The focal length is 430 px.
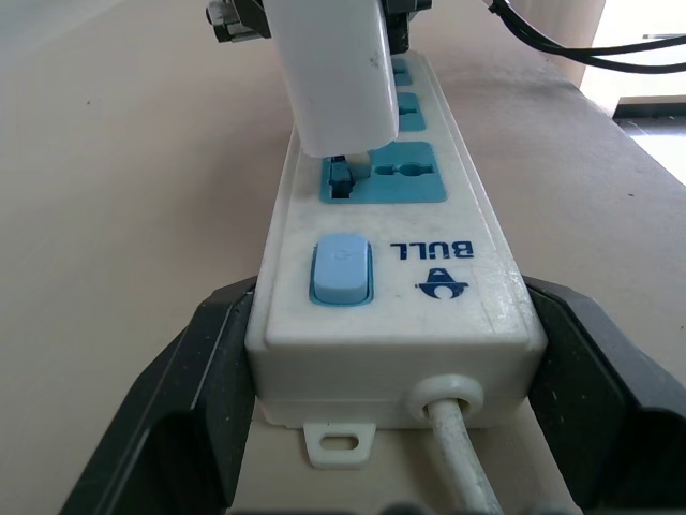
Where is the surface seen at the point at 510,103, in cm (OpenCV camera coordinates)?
(9.1, -8.5, 22.9)

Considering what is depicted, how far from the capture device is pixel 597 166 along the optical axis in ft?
0.58

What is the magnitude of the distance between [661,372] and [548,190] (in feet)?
0.39

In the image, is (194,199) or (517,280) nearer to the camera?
(517,280)

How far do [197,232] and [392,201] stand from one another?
0.264ft

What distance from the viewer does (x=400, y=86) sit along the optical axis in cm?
17.2

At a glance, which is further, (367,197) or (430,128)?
(430,128)

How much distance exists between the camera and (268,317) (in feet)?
0.27

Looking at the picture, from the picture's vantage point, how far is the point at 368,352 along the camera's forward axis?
0.260ft

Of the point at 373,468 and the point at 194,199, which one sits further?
the point at 194,199

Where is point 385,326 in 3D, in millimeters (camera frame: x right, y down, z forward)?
(8, 13, 80)

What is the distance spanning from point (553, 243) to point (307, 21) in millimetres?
110

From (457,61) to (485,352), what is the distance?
252mm

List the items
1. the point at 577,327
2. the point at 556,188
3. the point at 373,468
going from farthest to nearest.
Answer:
the point at 556,188 → the point at 373,468 → the point at 577,327

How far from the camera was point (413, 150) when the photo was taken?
0.420ft

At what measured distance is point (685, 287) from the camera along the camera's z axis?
126mm

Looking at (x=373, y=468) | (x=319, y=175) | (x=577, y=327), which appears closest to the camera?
(x=577, y=327)

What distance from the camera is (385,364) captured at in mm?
81

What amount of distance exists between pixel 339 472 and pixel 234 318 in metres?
0.04

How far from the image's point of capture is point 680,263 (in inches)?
5.25

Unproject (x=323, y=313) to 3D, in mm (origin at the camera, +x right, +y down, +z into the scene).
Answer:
(-4, 11, 83)

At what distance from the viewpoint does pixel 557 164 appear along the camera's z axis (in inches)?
7.16

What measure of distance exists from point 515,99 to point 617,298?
0.15 m
